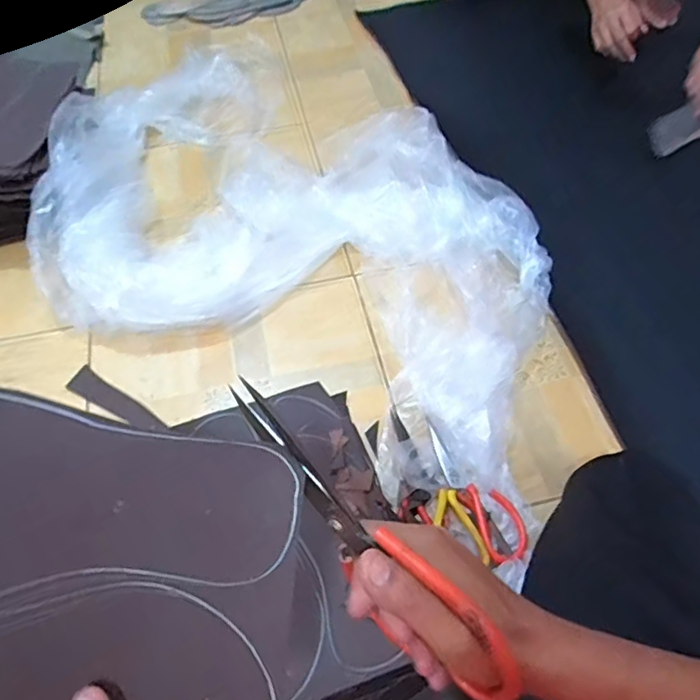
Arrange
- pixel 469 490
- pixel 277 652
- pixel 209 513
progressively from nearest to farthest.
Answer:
pixel 209 513, pixel 277 652, pixel 469 490

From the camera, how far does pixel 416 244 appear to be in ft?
2.817

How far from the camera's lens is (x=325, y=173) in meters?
1.007

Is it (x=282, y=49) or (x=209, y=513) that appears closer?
(x=209, y=513)

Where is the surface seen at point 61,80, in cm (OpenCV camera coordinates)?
(-48.7, -45.5, 95.0)

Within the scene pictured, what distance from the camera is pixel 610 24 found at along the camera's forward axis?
3.446 ft

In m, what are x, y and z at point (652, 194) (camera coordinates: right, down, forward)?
(0.634, -0.326, 1.176)

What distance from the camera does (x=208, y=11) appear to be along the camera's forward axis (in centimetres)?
132.4

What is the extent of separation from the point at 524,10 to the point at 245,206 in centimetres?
79.6

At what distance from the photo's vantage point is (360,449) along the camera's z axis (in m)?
0.623

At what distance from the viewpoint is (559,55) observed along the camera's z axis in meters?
1.172

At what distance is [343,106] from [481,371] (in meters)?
0.687

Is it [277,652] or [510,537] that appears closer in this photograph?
[277,652]

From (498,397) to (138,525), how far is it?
0.520m

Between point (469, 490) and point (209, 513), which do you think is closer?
point (209, 513)

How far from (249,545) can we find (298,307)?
0.583 m

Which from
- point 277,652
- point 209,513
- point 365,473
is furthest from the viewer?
point 365,473

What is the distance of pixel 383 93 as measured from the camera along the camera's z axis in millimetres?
1146

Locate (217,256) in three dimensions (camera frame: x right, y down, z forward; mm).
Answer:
(-189, -134, 804)

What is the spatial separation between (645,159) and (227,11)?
0.993 metres

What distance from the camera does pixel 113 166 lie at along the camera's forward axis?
94.3 cm

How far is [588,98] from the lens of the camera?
116.1 cm

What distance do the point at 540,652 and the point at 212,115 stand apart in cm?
105.9
